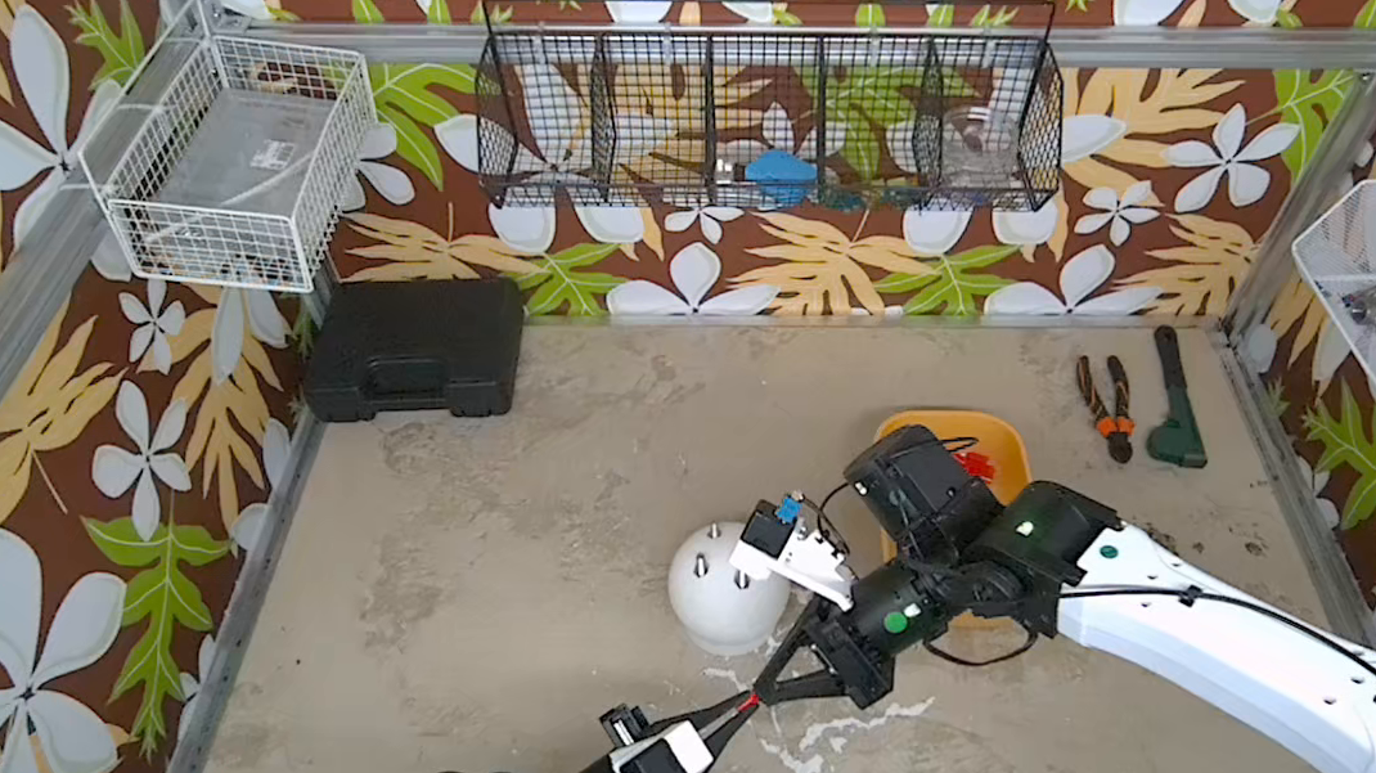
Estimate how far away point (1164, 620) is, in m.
0.50
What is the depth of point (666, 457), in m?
1.10
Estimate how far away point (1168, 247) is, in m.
1.18
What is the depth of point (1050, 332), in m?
1.23
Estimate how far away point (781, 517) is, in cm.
66.2
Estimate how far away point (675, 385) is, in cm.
116.0
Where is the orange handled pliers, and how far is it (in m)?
(1118, 428), 1.110 m
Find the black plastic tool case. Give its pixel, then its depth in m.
(426, 346), 1.206 m
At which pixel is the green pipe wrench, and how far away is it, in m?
(1178, 439), 1.102 m
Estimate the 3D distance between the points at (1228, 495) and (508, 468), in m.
0.82
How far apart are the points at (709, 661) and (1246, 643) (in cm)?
54.5
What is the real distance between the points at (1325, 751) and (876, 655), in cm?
26.9
